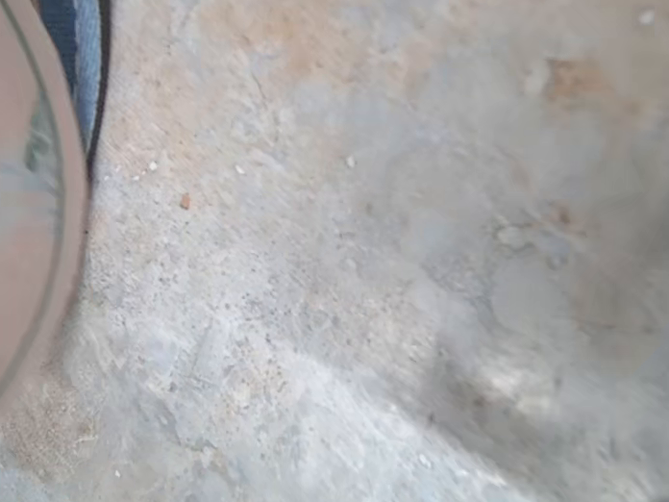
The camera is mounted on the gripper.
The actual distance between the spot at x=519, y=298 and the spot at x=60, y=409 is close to 15 cm.
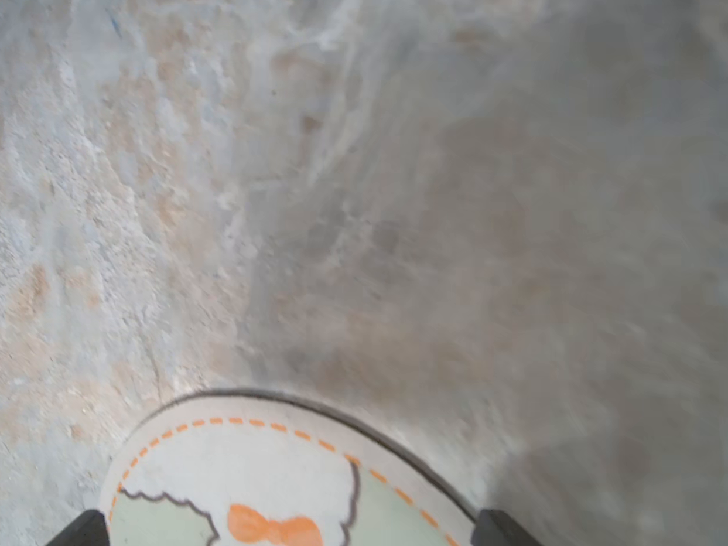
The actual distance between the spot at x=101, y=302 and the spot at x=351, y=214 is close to 11 cm.
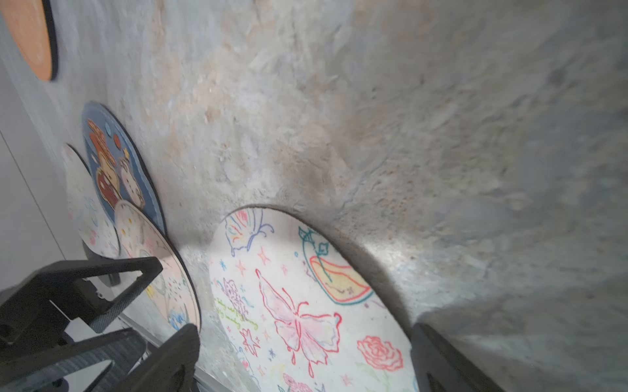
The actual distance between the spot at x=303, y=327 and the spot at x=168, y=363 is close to 8 cm.
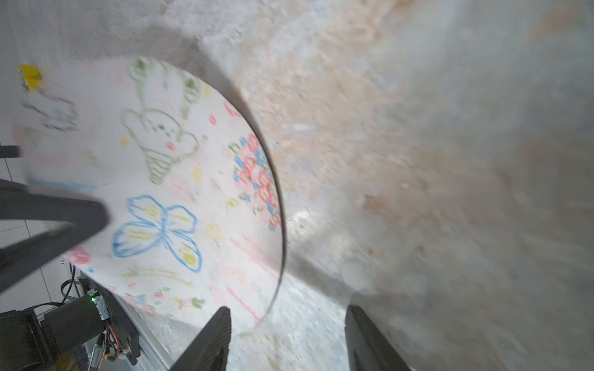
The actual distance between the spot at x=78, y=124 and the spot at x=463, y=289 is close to 21 cm.
